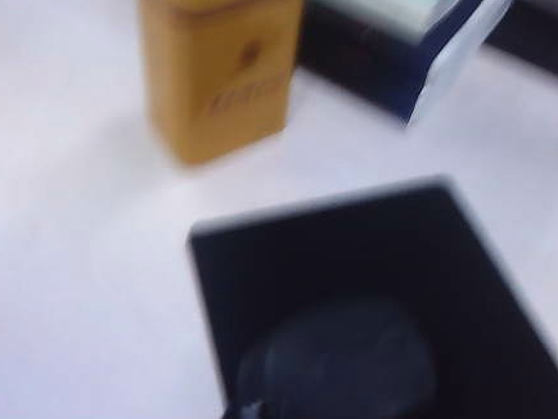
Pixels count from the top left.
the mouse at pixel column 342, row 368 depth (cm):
27.6
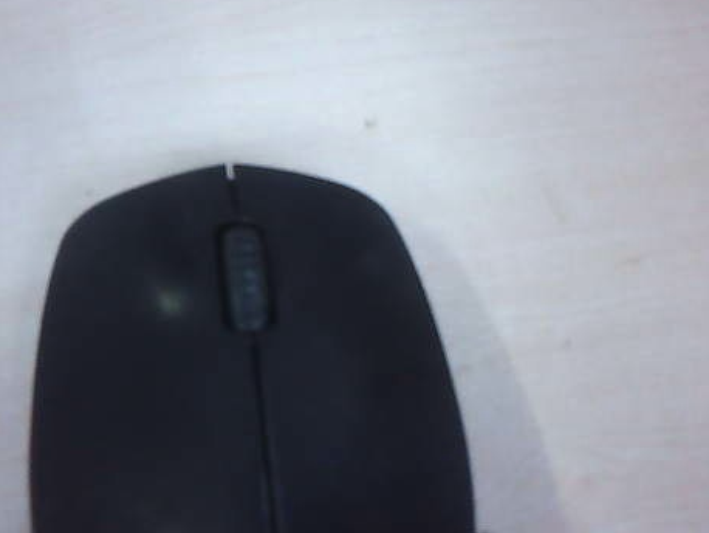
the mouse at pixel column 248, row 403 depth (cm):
9.1
